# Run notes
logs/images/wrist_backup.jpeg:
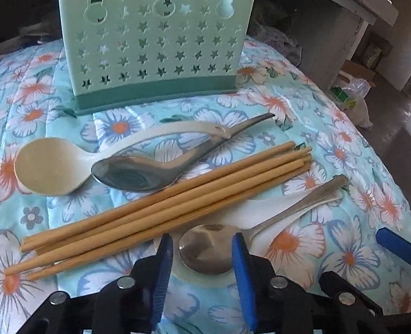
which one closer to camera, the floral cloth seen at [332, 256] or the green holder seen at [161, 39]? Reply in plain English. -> The floral cloth.
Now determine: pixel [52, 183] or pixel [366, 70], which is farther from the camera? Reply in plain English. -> pixel [366, 70]
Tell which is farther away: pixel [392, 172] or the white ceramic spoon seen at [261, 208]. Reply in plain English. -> Pixel [392, 172] is farther.
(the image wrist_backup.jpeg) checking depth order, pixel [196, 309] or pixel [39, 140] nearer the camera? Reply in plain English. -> Going with pixel [196, 309].
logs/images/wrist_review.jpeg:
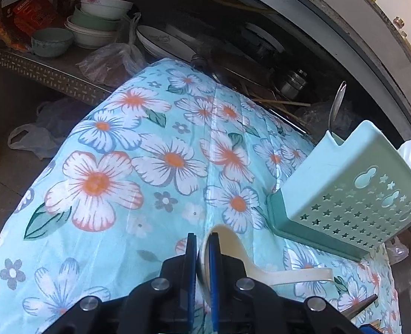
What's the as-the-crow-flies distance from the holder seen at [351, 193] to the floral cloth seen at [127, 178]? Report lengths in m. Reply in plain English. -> It comes to 0.196 metres.
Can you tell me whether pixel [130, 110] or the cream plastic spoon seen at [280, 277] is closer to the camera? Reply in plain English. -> The cream plastic spoon seen at [280, 277] is closest.
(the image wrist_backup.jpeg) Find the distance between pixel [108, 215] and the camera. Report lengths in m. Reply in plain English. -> 0.129 metres or so.
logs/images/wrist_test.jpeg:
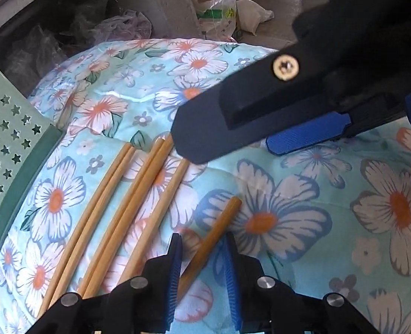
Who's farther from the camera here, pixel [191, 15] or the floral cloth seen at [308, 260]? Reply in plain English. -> Pixel [191, 15] sits farther back.
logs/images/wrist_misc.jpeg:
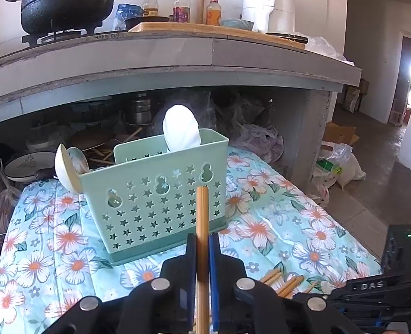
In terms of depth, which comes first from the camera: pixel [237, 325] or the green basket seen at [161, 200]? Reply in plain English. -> That's pixel [237, 325].
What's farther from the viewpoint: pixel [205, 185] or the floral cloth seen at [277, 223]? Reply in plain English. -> The more distant is the floral cloth seen at [277, 223].
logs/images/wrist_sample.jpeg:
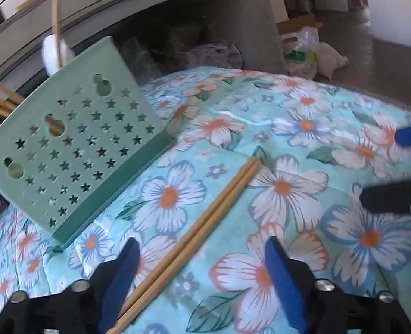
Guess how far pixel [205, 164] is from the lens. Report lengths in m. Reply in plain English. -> Estimated at 0.207 metres.
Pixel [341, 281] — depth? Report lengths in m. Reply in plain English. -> Estimated at 0.098 metres.
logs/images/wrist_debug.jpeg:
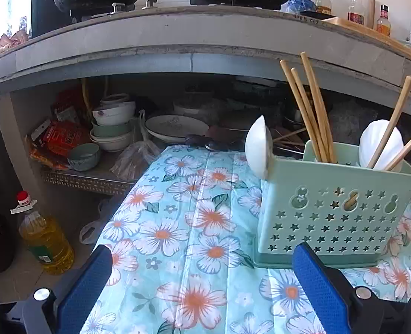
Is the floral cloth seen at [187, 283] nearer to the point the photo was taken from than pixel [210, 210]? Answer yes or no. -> yes
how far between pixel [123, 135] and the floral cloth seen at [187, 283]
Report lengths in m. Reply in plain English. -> Looks like 0.582 metres.
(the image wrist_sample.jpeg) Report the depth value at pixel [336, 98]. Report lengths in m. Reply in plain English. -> I'd say 0.235 metres.
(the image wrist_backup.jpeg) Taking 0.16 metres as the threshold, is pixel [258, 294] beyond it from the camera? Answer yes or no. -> no
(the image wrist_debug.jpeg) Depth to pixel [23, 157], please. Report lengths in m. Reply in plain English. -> 0.583 metres, roughly.
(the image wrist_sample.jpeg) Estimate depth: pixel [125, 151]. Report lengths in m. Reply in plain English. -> Somewhere near 0.232 metres.
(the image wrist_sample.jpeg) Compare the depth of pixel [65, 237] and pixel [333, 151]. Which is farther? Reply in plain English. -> The farther one is pixel [65, 237].
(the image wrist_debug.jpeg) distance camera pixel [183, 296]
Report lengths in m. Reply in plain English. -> I'd say 0.209 metres.
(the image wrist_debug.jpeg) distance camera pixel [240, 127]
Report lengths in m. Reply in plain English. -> Somewhere near 0.620 metres.
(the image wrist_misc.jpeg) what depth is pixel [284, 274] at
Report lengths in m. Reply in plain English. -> 0.268 metres from the camera.
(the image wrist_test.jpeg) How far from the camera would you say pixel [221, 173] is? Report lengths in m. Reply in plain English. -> The camera is 0.137 metres from pixel [221, 173].
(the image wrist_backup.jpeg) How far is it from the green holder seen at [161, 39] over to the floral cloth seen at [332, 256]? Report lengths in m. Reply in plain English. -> 0.233 metres or so.
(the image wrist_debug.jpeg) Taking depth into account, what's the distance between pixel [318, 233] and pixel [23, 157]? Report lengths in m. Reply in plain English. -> It's about 0.818 metres.
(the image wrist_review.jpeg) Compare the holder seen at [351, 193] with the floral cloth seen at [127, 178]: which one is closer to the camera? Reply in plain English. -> Should be the floral cloth.
